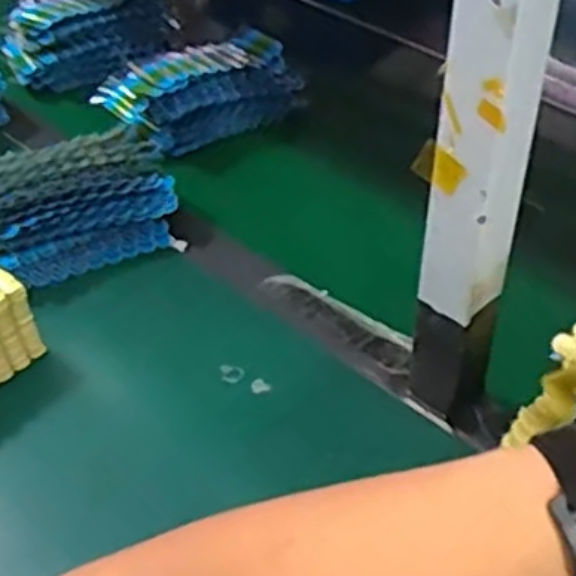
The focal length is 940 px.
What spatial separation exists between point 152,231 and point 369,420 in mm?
262

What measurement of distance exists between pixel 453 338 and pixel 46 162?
391 millimetres

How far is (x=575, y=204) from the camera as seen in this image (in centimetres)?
118.1

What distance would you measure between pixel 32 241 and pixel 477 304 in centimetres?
37.7

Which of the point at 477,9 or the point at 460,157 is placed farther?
the point at 460,157

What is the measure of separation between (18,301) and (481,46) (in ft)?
1.27

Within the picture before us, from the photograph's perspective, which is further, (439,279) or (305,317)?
(305,317)

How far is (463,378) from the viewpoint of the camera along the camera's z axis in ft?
2.12

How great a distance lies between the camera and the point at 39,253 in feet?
2.57

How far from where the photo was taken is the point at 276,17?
1.33 m

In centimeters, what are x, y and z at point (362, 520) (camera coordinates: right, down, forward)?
(3.1, 9.5, 38.4)

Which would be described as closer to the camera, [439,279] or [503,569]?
[503,569]

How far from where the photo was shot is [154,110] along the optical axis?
3.008ft

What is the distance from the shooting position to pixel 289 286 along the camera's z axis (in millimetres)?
782

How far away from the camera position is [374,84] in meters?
1.32

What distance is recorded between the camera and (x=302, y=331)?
0.76 metres

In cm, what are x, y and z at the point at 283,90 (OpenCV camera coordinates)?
(-0.4, -20.3, 96.7)

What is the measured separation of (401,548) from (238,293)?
1.428 ft

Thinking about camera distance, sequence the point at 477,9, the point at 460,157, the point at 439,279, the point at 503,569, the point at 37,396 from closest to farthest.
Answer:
the point at 503,569, the point at 477,9, the point at 460,157, the point at 439,279, the point at 37,396

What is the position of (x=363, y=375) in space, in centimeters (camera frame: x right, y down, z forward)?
(5.8, 6.6, 70.6)

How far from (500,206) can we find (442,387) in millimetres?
153

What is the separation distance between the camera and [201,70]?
3.055 ft

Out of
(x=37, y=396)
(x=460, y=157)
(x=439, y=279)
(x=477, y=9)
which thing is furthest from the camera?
(x=37, y=396)
